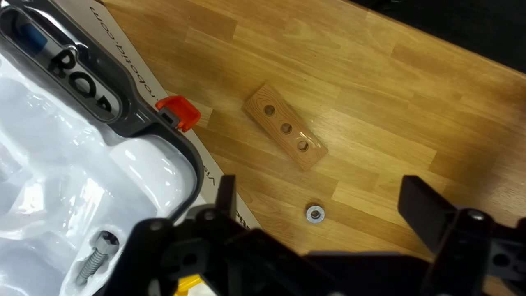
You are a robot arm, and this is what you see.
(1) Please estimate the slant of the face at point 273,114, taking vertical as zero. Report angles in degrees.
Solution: 83°
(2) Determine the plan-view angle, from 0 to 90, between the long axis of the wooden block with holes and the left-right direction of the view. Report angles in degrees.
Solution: 47°
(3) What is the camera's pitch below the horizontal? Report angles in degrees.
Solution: 79°
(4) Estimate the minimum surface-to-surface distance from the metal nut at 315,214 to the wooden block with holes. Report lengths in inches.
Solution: 2.0 inches
